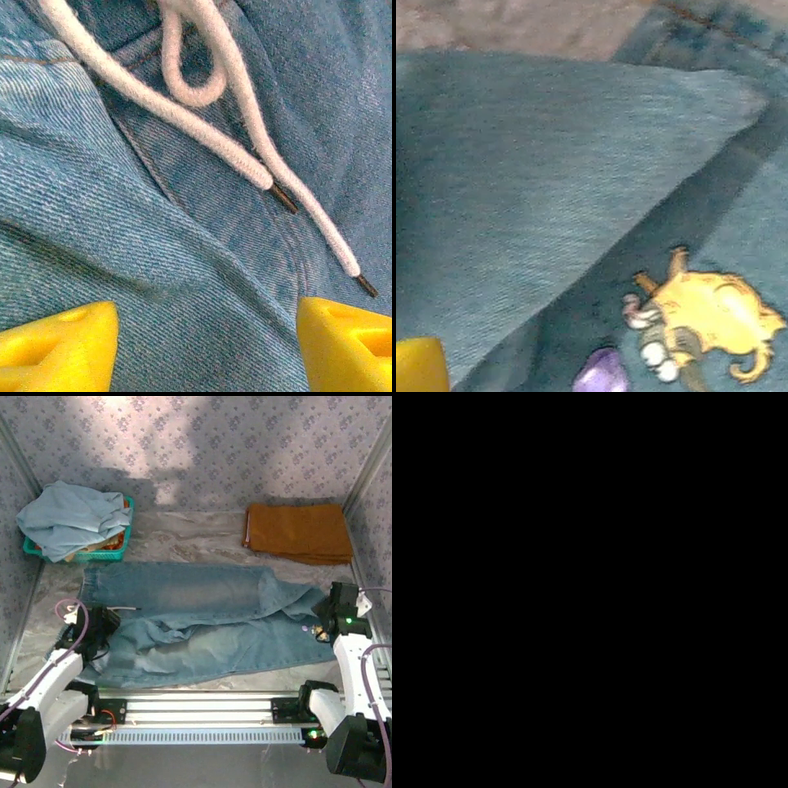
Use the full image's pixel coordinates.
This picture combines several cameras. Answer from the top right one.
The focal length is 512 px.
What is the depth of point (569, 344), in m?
0.207
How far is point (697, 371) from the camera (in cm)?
19.3
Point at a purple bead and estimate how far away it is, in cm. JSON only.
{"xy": [604, 382], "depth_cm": 19.9}
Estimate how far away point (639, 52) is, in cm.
21.9
